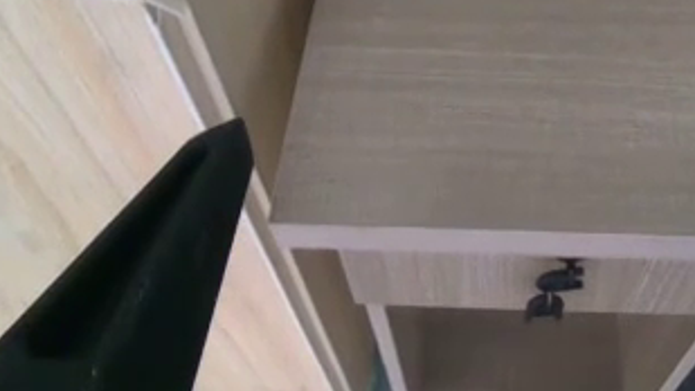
From this vantage point, how far off is point (435, 266), in inches?
Answer: 18.6 inches.
From this vantage point, how far off is point (97, 331), in inches?
Answer: 3.7 inches.
From this vantage point, how far off is point (599, 14), in inches?
Answer: 18.8 inches.
